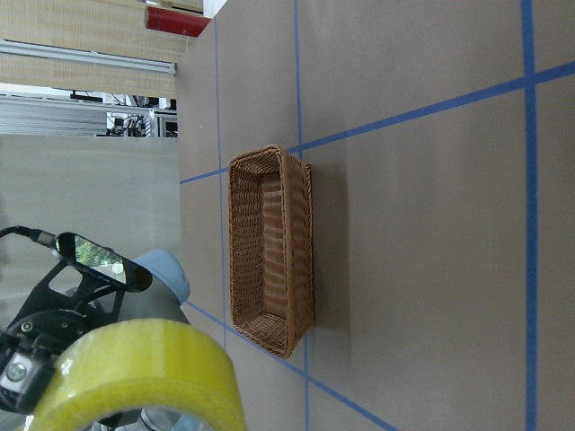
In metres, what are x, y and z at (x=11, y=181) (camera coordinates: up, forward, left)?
(0.117, 1.503, 1.005)

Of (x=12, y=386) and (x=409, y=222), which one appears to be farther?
(x=409, y=222)

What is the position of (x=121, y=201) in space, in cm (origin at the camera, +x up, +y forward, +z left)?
(5.0, 165.4, 66.2)

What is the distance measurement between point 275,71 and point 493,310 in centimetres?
57.8

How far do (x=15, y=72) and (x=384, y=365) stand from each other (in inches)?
62.51

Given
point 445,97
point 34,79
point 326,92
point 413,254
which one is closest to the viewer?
point 445,97

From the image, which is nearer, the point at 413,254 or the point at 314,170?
the point at 413,254

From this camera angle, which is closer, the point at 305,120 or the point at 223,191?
the point at 305,120

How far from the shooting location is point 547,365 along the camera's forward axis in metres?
0.37

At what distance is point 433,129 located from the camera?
470 millimetres

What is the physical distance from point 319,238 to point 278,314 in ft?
0.63

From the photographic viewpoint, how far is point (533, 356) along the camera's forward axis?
378 millimetres

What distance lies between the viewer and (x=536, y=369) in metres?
0.38

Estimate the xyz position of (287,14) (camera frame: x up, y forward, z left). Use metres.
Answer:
(0.359, 0.746, 0.000)

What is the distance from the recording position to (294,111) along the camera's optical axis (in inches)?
29.04

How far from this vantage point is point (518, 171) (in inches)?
15.17

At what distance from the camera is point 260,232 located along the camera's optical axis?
2.748ft

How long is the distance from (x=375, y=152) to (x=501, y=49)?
197 millimetres

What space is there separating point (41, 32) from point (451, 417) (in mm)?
1556

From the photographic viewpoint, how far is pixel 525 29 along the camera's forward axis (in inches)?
14.77

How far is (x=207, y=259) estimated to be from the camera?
3.917ft

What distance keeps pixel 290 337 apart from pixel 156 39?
123.2 cm

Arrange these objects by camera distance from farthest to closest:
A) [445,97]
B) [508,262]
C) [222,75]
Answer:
[222,75] > [445,97] > [508,262]
